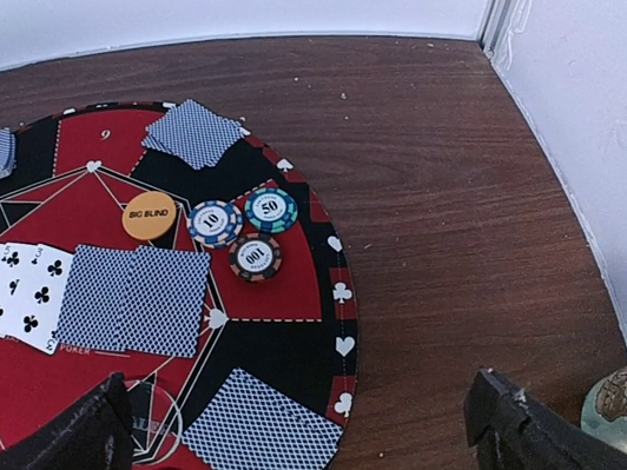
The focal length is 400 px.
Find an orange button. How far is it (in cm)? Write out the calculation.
Pixel: (150, 214)
Edges: (130, 235), (169, 196)
Apparent size = √((169 − 130)² + (235 − 196)²) = 55 px
True size ≈ 4.7 cm
Depth = focal length × true size / apparent size = 400 × 4.7 / 55 = 34.2 cm
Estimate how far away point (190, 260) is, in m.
0.302
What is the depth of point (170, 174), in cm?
35.5
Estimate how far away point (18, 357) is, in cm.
24.3
